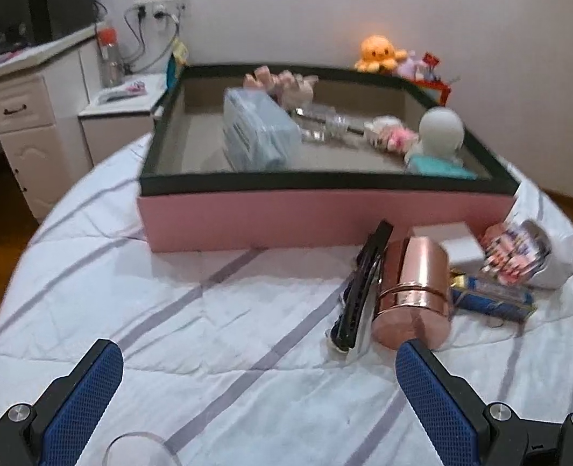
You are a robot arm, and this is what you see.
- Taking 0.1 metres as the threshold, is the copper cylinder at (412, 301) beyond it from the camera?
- Yes
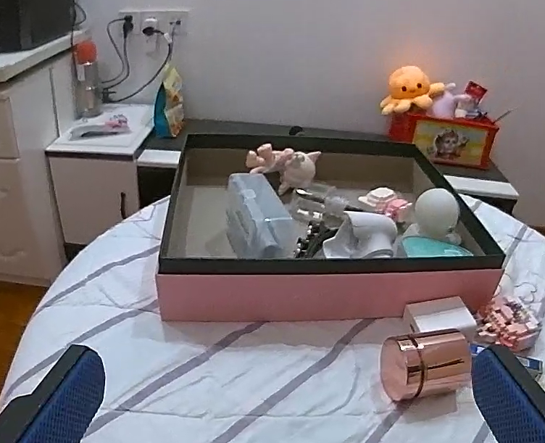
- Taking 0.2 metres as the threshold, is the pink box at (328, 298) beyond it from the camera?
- Yes
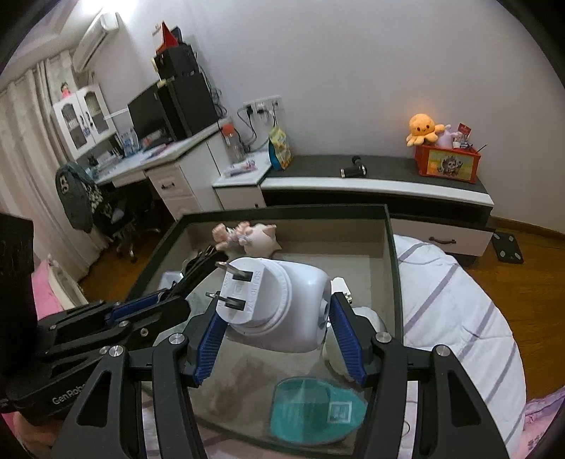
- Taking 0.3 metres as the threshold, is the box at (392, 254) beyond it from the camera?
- No
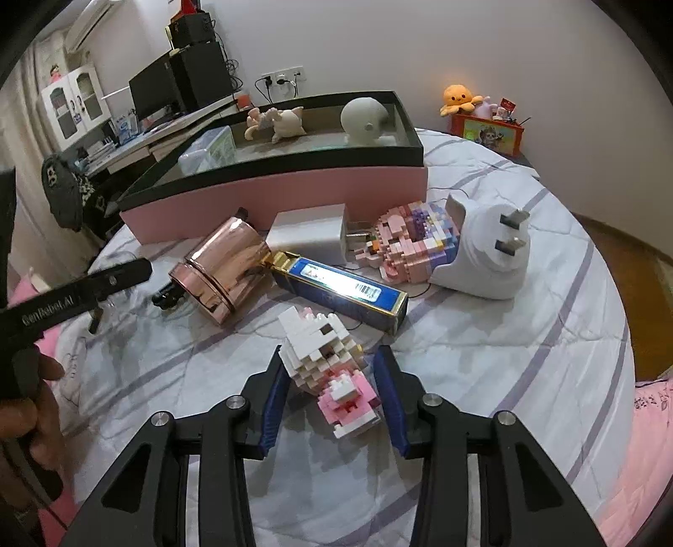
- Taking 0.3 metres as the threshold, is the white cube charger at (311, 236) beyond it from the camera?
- No
